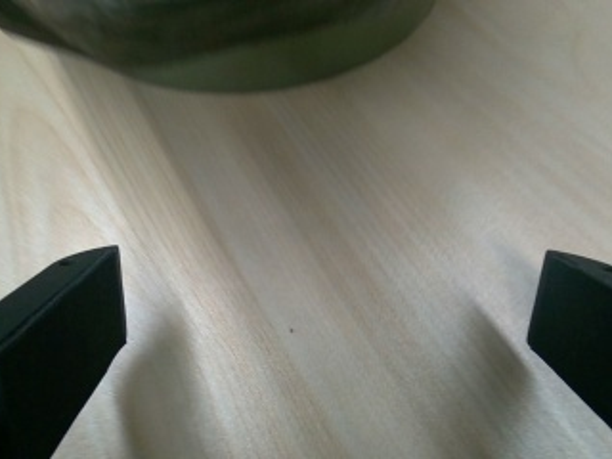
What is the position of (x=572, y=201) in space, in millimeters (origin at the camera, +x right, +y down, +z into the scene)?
(88, -9, 141)

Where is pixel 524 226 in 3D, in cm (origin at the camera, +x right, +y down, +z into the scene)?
(7.0, -0.1, 13.7)

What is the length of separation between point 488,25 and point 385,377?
15.2 centimetres

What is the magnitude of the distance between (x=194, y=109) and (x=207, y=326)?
8.4 centimetres

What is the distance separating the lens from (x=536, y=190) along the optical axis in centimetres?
14.3

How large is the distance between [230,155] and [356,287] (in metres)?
0.065

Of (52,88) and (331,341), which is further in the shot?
(52,88)

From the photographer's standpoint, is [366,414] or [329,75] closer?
[366,414]

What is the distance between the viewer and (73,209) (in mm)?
140

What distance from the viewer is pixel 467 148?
0.151 metres

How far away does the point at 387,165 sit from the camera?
147 millimetres

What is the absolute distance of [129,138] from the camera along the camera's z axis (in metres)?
0.153

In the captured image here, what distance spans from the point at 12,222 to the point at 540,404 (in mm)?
173

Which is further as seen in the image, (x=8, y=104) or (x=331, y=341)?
(x=8, y=104)

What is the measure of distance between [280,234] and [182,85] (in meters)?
0.075

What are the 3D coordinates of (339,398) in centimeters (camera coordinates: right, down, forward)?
(0.9, 4.6, 11.4)

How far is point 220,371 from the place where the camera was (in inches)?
4.61

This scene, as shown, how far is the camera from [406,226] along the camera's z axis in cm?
13.7

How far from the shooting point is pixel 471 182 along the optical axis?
14.5cm

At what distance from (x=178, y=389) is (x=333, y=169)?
0.086 metres

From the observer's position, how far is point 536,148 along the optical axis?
0.494 ft
